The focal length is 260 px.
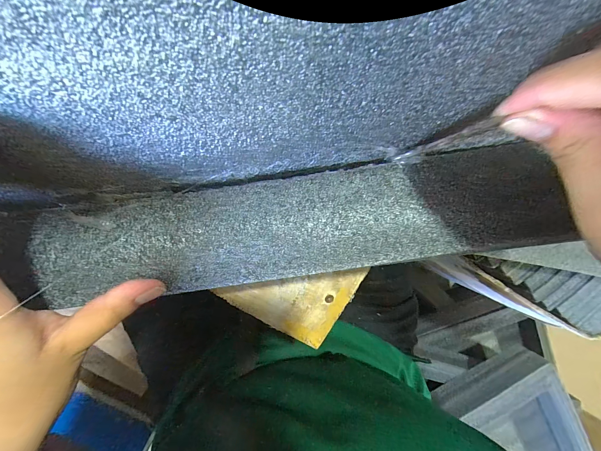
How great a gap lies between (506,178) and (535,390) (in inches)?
30.01

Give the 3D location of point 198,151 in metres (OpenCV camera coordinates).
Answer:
(-0.059, -0.043, 0.149)

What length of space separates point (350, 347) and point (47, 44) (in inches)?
14.08

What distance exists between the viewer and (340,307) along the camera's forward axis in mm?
229

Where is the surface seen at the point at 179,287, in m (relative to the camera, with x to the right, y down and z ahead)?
(-0.083, 0.042, 0.176)

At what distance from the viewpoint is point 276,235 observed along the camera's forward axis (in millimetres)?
173

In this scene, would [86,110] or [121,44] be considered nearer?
[121,44]

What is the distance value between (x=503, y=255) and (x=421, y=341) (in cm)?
55.1

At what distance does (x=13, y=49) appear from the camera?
93 millimetres

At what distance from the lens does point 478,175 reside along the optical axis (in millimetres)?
174

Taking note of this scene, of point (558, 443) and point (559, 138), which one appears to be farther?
point (558, 443)

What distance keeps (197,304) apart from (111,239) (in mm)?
270

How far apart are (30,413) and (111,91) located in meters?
0.167

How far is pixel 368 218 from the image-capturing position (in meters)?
0.172

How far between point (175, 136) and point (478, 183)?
0.190 meters

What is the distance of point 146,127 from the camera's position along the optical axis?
0.129m

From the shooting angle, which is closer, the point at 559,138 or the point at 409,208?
the point at 559,138

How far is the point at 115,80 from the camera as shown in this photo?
0.349ft

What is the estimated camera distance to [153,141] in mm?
138

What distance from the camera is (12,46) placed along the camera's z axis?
3.63 inches

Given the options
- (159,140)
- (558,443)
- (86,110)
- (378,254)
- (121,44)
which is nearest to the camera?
(121,44)

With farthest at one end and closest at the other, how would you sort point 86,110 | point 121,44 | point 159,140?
point 159,140 > point 86,110 > point 121,44

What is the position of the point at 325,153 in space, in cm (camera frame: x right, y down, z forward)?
(1.6, -4.7, 16.7)
